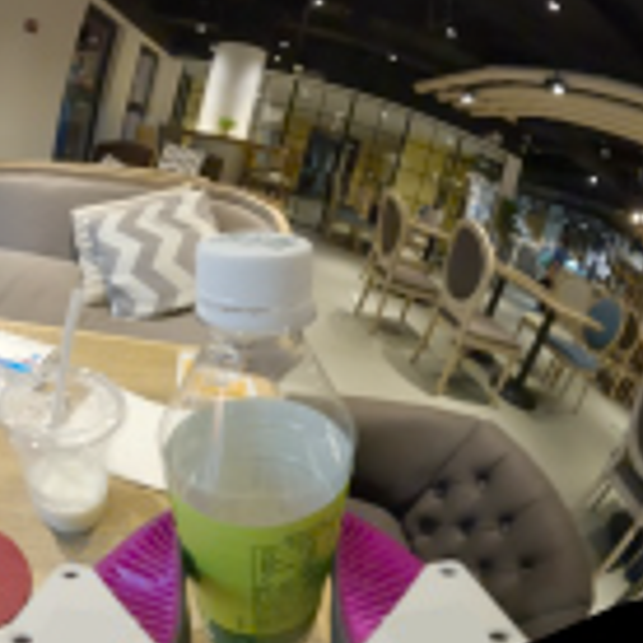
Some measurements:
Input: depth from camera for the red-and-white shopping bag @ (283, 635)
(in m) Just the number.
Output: not in this picture
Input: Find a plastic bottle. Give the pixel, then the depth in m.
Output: (258, 440), 0.09 m
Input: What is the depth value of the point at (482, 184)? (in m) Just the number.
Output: 6.28
